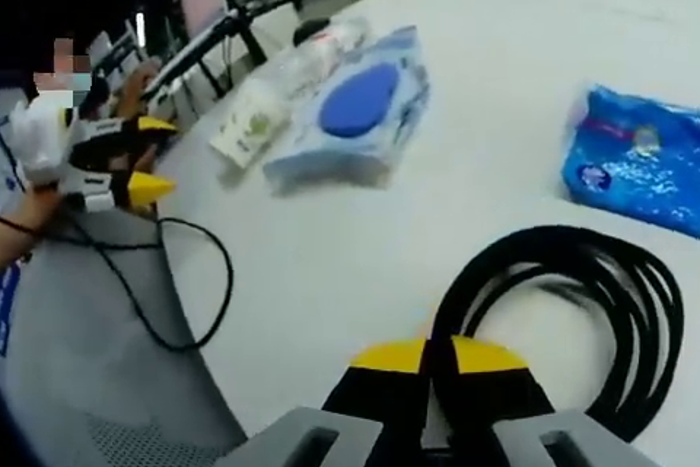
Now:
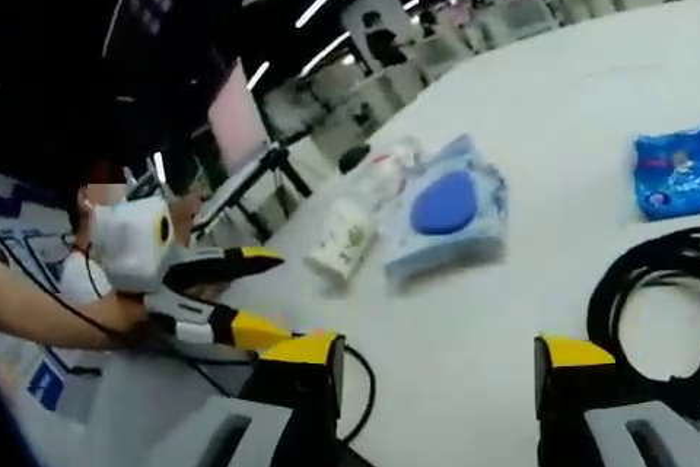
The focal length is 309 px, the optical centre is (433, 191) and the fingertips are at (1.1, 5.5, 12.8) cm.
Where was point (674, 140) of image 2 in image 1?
[645, 109]
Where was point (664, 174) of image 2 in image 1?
[616, 147]
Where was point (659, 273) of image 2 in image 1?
[558, 279]
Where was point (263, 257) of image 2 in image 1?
[158, 129]
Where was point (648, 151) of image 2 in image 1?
[604, 109]
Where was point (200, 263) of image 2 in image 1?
[98, 139]
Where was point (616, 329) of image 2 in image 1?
[474, 327]
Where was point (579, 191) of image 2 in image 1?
[505, 129]
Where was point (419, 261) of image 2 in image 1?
[300, 165]
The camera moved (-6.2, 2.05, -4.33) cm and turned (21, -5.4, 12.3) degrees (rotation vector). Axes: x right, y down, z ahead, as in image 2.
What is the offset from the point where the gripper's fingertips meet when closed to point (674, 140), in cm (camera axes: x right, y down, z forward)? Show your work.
Match in image 1: (645, 109)
Lens distortion: too large to triangulate
Depth by eye ≈ 19.3 cm
Right of the camera ≈ 19.7 cm
Down from the camera ≈ -4.2 cm
Offset = (right, down, depth) − fingertips = (19.7, -4.2, 19.3) − (1.1, 5.5, 12.8) = (18.6, -9.7, 6.5) cm
Between the fingers? no
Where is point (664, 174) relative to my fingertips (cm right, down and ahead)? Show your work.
Match in image 1: (616, 147)
Lens distortion: too large to triangulate
Depth by eye ≈ 19.4 cm
Right of the camera ≈ 18.2 cm
Down from the camera ≈ -1.4 cm
Offset = (right, down, depth) − fingertips = (18.2, -1.4, 19.4) − (1.1, 5.5, 12.8) = (17.1, -6.9, 6.6) cm
Between the fingers? no
